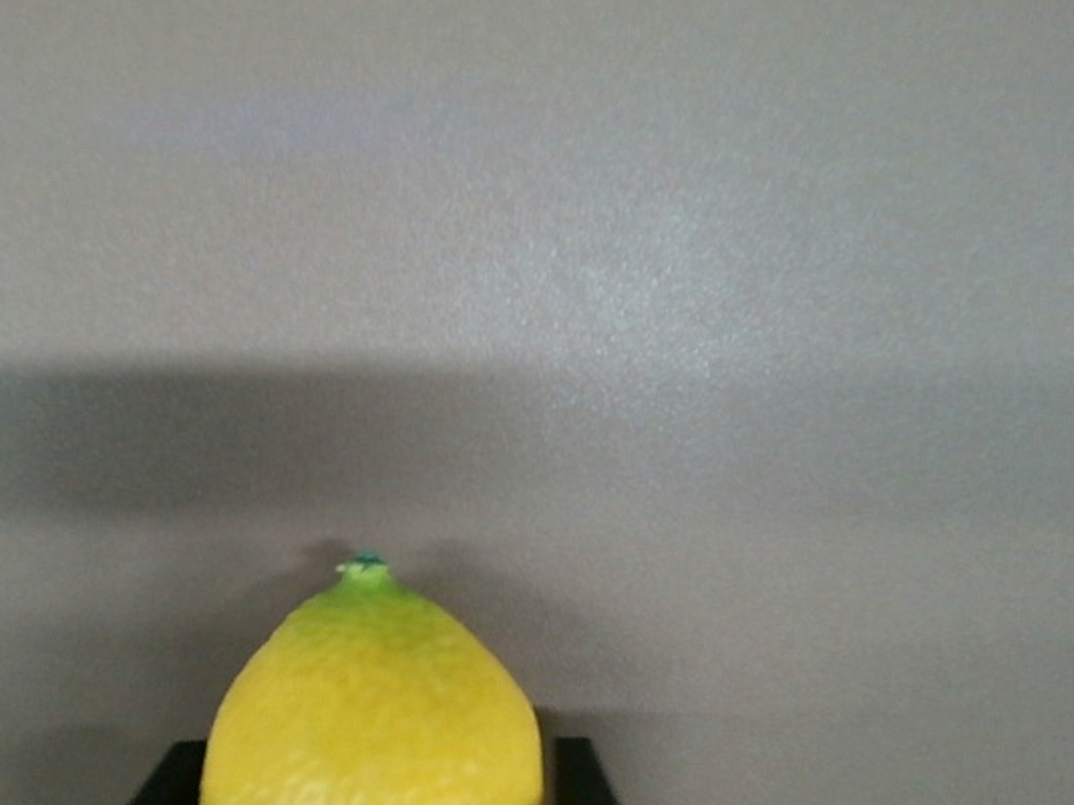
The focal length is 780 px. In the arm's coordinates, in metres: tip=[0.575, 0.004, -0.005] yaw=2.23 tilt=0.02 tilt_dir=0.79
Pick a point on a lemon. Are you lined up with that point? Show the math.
Lemon: at (371, 743)
Spot straight below the gripper: (384, 765)
Error right in the picture ≈ 0.001 m
Error up in the picture ≈ 0.029 m
Picture right, in the arm's axes = (cos(yaw), sin(yaw)) = (cos(2.23), sin(2.23)) = (-0.612, 0.790)
Picture up, in the arm's axes = (-sin(yaw), cos(yaw)) = (-0.790, -0.612)
Move = error right × picture right + error up × picture up = 0.001 × (-0.612, 0.790) + 0.029 × (-0.790, -0.612) = (-0.024, -0.017) m
New position = tip + move = (0.575, 0.004) + (-0.024, -0.017) = (0.551, -0.013) m
Distance to move = √((-0.024)² + (-0.017)²) = 0.029 m
Lined up (within 0.02 m)? 0.029 ≥ 0.02, so no
